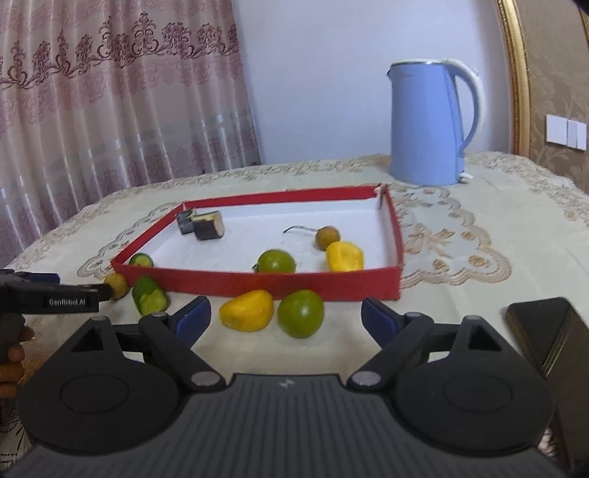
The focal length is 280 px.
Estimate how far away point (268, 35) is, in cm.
109.5
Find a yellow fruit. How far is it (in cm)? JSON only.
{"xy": [248, 312], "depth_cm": 20.0}
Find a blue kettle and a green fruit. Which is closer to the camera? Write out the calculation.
Blue kettle: pixel (428, 143), depth ≈ 41.3 cm
Green fruit: pixel (301, 311), depth ≈ 18.6 cm
Comparison: 18.6 < 41.3
Answer: green fruit
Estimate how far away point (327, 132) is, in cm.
122.4
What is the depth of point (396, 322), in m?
0.098
